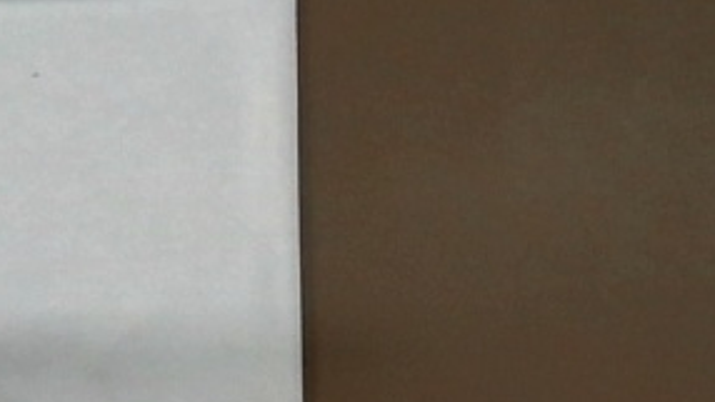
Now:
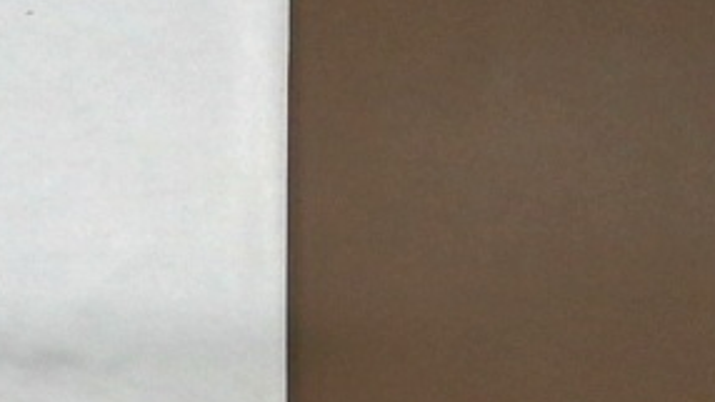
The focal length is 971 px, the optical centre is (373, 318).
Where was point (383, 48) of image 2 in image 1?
[394, 99]
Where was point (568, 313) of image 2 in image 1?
[593, 364]
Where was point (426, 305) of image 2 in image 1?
[445, 360]
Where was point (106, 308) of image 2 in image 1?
[119, 371]
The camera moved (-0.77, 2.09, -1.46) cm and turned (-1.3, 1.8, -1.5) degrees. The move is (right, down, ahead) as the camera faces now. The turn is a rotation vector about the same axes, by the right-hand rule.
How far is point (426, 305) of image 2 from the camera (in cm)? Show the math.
Same point in image 1: (445, 360)
Lens distortion: small
With the camera's turn undone = (445, 360) rotated by (1.3, -1.8, 1.5) degrees = (414, 339)
Shift in y = 339 − 305 = 34 px
Pixels from centre = 339 − 318 = 21 px
Depth = (focal length × move down − pixels from centre × move ahead) / shift = (971 × 2.09 − 21 × (-1.46)) / 34 = (2029.39 − (-30.66)) / 34 = 2060.05 / 34 = 60.6 cm
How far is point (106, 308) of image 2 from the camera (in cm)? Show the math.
Same point in image 1: (119, 371)
Lens distortion: small
With the camera's turn undone = (119, 371) rotated by (1.3, -1.8, 1.5) degrees = (85, 342)
Shift in y = 342 − 308 = 34 px
Pixels from centre = 342 − 318 = 24 px
Depth = (focal length × move down − pixels from centre × move ahead) / shift = (971 × 2.09 − 24 × (-1.46)) / 34 = (2029.39 − (-35.04)) / 34 = 2064.43 / 34 = 60.7 cm
